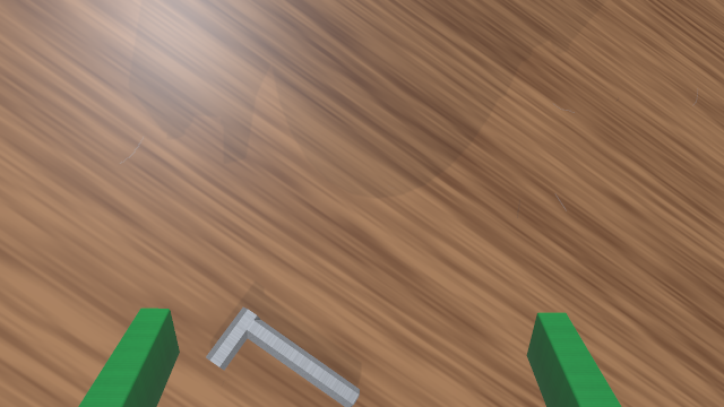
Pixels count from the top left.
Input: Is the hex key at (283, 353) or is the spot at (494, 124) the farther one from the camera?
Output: the spot at (494, 124)
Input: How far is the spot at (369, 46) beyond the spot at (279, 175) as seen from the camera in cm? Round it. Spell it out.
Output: three centimetres
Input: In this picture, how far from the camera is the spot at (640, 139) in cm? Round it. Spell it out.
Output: twenty-two centimetres
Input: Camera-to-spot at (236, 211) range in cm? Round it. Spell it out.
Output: sixteen centimetres
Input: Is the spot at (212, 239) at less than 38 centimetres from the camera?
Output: yep
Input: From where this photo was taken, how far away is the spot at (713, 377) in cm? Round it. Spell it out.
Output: nineteen centimetres
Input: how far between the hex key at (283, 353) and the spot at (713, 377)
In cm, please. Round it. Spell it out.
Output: sixteen centimetres
